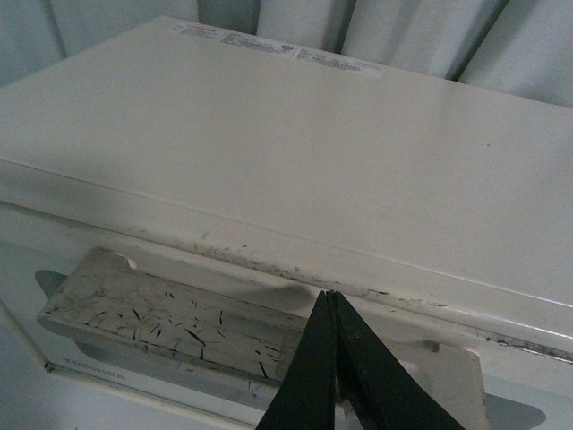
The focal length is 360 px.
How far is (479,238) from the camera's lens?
0.414 feet

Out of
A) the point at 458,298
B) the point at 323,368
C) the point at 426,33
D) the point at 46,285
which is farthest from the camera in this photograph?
the point at 426,33

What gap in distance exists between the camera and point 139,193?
0.387 ft

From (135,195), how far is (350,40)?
0.195 metres

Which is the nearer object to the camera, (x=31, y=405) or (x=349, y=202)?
(x=349, y=202)

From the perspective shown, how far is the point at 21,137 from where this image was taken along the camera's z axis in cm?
13.0

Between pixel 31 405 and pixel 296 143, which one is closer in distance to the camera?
pixel 296 143

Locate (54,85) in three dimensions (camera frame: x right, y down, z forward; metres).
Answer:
(-0.108, -0.062, 0.163)

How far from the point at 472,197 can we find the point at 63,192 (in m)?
0.151

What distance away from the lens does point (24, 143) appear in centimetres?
12.8

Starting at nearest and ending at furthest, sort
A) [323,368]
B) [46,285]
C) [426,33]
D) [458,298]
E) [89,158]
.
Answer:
[323,368] < [458,298] < [89,158] < [46,285] < [426,33]

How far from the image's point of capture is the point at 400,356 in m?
0.106

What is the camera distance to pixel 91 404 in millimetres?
251

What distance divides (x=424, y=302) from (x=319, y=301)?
1.35 inches

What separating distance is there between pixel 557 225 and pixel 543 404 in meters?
0.066

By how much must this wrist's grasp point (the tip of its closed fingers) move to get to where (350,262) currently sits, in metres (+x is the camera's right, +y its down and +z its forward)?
(0.012, -0.009, 0.009)

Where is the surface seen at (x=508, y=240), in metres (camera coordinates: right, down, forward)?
(0.080, 0.008, 0.128)

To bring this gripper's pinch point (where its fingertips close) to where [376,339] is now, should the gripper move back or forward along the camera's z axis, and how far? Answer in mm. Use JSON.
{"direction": "back", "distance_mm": 22}

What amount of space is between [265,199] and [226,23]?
0.201 meters

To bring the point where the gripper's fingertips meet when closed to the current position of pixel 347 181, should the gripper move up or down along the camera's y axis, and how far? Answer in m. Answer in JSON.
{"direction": "up", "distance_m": 0.037}

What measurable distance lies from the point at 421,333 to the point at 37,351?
0.224m

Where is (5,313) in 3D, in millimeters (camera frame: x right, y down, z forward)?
(-142, 48, 178)

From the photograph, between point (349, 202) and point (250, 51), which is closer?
point (349, 202)

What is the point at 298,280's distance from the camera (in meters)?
0.108

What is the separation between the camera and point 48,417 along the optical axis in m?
0.242

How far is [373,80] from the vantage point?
0.739 ft

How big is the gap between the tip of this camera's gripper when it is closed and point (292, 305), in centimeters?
1.4
